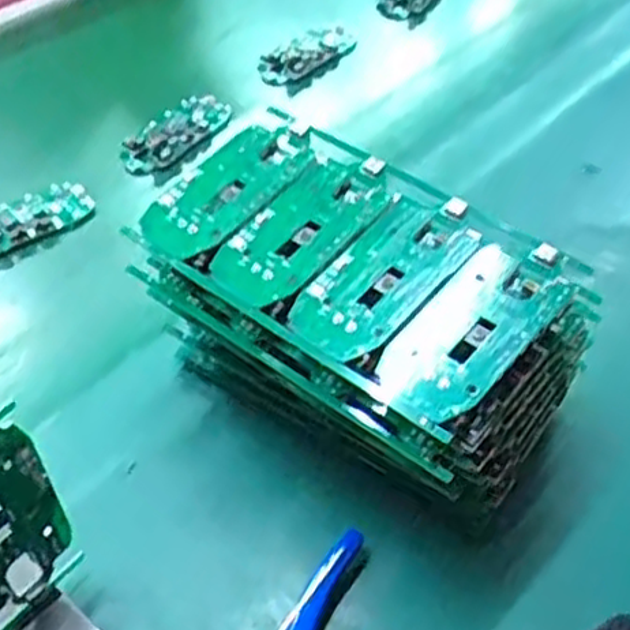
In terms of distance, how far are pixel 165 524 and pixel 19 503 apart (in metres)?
0.090

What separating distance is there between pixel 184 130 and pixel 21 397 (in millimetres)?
243

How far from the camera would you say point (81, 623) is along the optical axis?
37.4cm

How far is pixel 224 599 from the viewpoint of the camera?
0.391 m

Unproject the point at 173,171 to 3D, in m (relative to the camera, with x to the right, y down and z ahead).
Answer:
(-0.100, -0.102, 0.634)

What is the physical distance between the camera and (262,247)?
405mm

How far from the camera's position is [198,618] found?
1.251 feet

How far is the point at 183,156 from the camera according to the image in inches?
25.07

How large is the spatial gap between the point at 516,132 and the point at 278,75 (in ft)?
0.633

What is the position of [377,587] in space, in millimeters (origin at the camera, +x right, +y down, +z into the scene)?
(30, 130, 412)

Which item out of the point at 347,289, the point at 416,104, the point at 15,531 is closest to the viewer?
the point at 15,531

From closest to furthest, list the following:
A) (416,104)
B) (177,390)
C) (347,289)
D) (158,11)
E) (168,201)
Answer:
(347,289)
(168,201)
(177,390)
(416,104)
(158,11)

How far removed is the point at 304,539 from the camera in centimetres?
41.4

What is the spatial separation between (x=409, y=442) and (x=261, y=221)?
0.129m

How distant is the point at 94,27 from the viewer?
2.778ft

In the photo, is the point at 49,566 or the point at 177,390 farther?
the point at 177,390

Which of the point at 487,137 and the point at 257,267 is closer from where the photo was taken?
the point at 257,267

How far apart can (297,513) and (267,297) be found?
112 millimetres

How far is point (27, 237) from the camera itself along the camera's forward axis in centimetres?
57.0

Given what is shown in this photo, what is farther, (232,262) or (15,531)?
(232,262)

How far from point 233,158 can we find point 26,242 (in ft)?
0.641

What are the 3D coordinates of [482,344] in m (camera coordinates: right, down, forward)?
(0.069, 0.012, 0.363)

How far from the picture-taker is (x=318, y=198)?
0.419 metres
